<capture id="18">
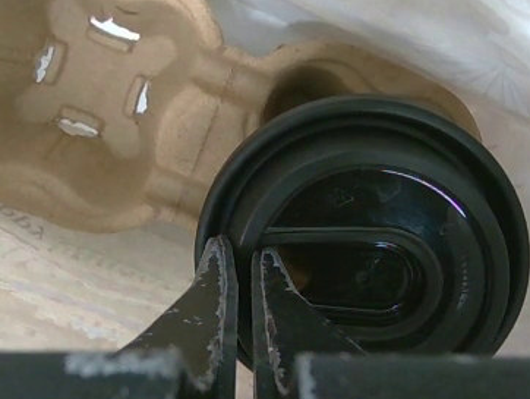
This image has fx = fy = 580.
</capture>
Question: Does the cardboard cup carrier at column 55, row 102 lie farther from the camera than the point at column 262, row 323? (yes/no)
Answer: Yes.

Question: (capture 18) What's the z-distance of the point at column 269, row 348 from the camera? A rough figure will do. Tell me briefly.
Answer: 8 centimeters from the camera.

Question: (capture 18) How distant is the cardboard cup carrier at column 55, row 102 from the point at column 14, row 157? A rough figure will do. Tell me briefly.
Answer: Roughly 3 centimeters.

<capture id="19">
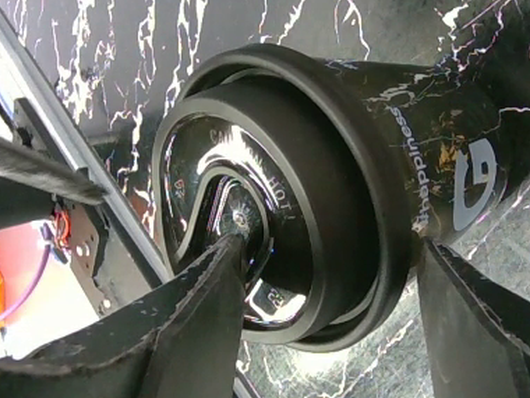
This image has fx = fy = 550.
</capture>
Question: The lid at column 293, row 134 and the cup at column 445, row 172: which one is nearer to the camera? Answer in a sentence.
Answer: I'd say the lid.

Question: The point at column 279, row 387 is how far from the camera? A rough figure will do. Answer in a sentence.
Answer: It's roughly 36 centimeters from the lens.

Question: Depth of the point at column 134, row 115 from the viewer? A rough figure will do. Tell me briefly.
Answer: Close to 42 centimeters.

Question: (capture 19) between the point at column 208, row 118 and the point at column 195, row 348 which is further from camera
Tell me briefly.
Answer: Looks like the point at column 208, row 118.

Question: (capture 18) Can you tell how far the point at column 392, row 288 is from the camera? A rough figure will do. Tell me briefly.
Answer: Roughly 15 centimeters.

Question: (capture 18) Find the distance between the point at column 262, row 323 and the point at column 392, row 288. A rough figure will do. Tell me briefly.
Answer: roughly 7 centimeters

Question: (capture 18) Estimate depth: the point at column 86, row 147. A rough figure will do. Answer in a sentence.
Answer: The camera is 22 centimeters from the point at column 86, row 147.

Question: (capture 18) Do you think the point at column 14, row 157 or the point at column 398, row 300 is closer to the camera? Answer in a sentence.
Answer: The closer one is the point at column 398, row 300.

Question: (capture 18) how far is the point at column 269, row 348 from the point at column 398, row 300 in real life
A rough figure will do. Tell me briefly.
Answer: 8 centimeters

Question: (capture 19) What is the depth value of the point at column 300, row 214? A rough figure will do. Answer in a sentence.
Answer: I'd estimate 13 centimeters.

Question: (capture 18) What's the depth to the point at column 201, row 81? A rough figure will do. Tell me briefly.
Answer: Somewhere near 21 centimeters.

